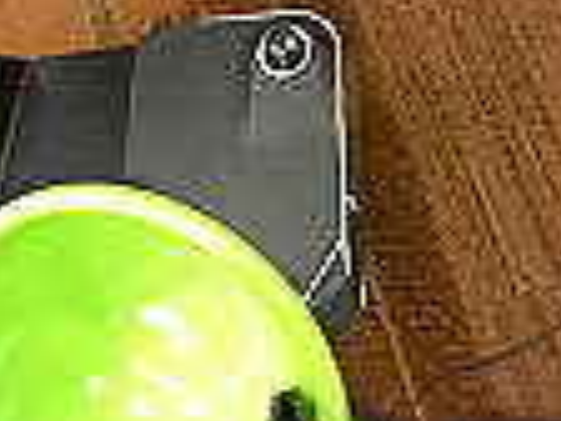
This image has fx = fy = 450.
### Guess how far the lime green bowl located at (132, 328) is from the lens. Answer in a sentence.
The z-distance from the camera to the lime green bowl located at (132, 328) is 16.4 centimetres.

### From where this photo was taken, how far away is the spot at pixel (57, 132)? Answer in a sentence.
Relative to the camera, the spot at pixel (57, 132) sits at a depth of 51.7 centimetres.

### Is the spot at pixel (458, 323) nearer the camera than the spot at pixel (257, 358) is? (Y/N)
N

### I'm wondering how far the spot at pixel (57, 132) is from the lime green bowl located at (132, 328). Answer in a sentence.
The straight-line distance between the lime green bowl located at (132, 328) and the spot at pixel (57, 132) is 43.3 centimetres.

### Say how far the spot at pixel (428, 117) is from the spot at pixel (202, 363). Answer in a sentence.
In the real scene, the spot at pixel (428, 117) and the spot at pixel (202, 363) are separated by 63.3 centimetres, point to point.

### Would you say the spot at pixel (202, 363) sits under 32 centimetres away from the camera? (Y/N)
Y

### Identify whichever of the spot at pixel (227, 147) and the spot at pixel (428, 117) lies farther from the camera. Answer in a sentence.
Between the spot at pixel (227, 147) and the spot at pixel (428, 117), the more distant from the lens is the spot at pixel (428, 117).

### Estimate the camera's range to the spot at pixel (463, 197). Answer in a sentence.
The camera sees the spot at pixel (463, 197) at a depth of 68.9 centimetres.

